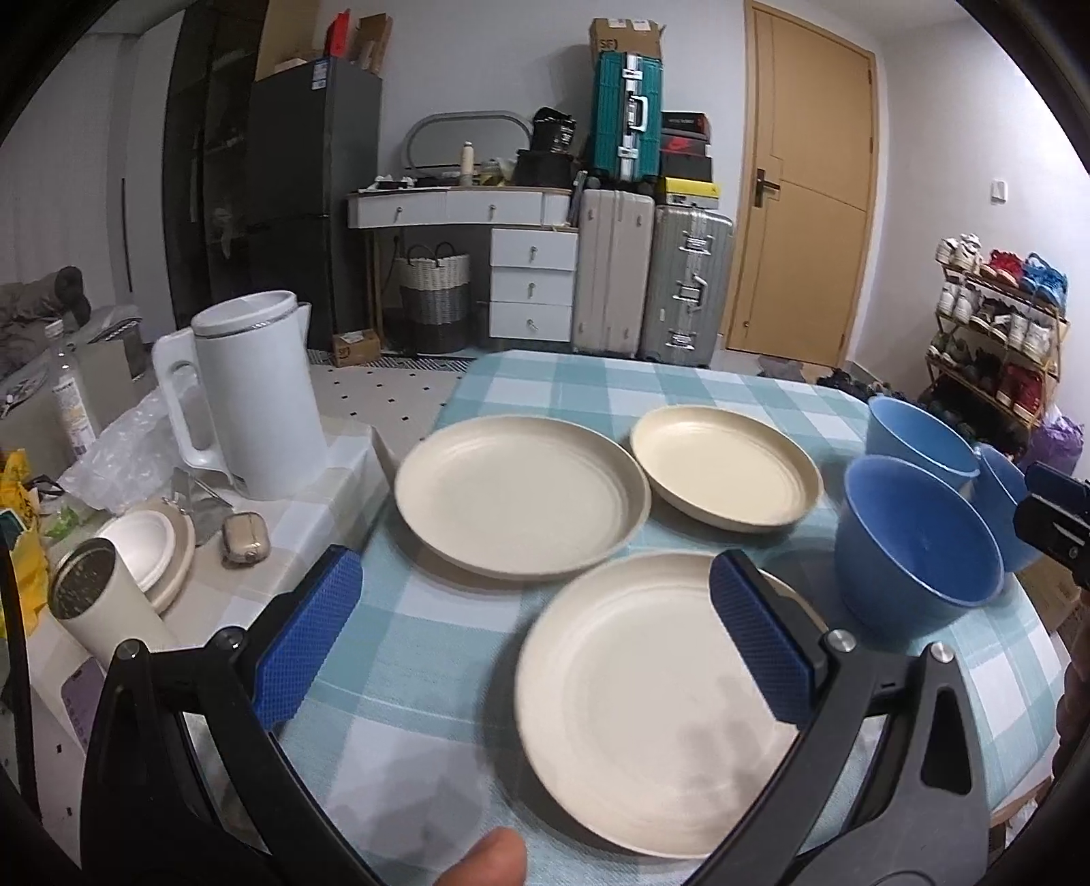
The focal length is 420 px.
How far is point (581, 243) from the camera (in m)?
1.736
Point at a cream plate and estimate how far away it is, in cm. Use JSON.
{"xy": [509, 496], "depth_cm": 36.2}
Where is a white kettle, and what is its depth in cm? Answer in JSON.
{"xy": [244, 349], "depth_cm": 40.8}
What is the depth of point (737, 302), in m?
2.480
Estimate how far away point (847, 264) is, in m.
2.254
